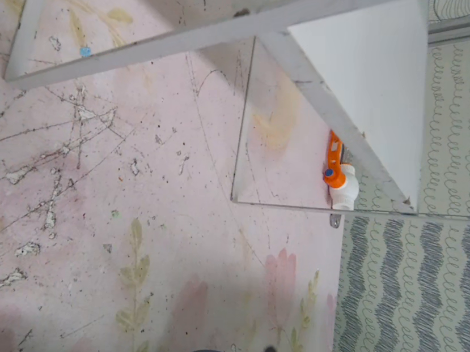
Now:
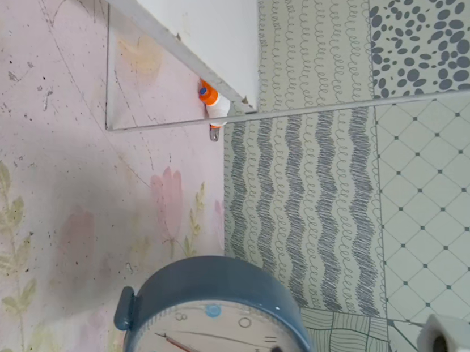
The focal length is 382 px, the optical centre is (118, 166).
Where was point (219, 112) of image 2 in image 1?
[344, 198]
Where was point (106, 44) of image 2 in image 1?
[241, 116]
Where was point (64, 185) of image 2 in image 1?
[187, 251]
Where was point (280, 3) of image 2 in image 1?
[425, 89]
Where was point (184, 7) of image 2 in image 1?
[370, 104]
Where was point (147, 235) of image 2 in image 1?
[255, 318]
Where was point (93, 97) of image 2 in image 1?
[224, 166]
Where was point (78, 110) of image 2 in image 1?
[208, 177]
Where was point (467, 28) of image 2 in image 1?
out of view
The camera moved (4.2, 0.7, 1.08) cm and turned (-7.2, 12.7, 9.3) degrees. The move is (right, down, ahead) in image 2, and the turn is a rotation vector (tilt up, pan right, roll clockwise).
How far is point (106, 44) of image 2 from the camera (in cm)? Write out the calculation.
Same point in image 1: (241, 116)
Lens distortion: small, but non-square pixels can throw off triangulation
Estimated depth ≈ 43.5 cm
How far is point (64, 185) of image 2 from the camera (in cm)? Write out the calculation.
Same point in image 1: (187, 251)
Lens distortion: small, but non-square pixels can throw off triangulation
Estimated depth ≈ 36.4 cm
